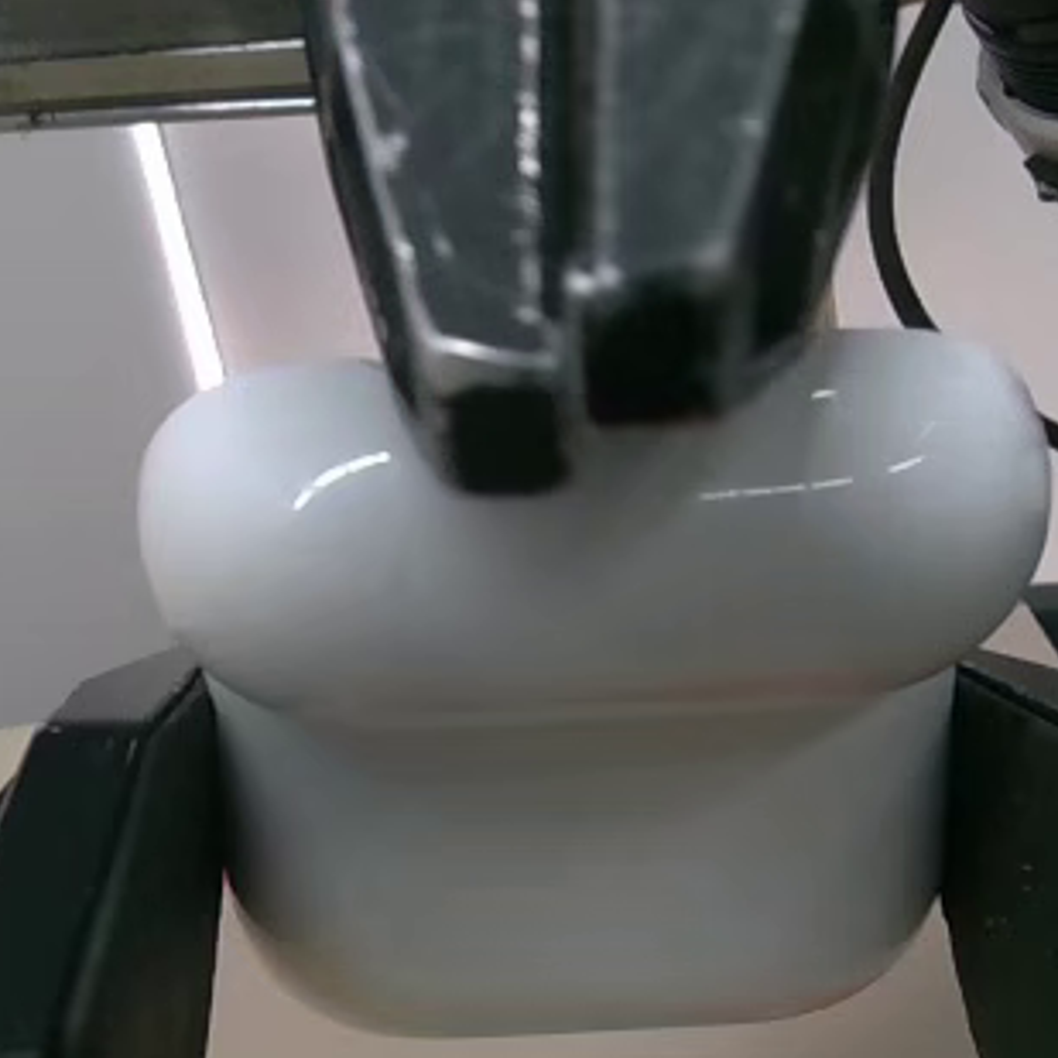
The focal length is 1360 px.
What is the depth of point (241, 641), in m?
0.07
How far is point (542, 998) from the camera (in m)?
0.09
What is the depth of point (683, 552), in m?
0.07
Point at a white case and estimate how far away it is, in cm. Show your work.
Position in the image: (597, 703)
Endpoints: (218, 712), (953, 667)
Span in the image = √((953 - 218)² + (712 - 667)²) = 736 px
Real span ≈ 4.4 cm
Depth = focal length · real span / span in the image = 1360 · 4.4 / 736 = 8.1 cm
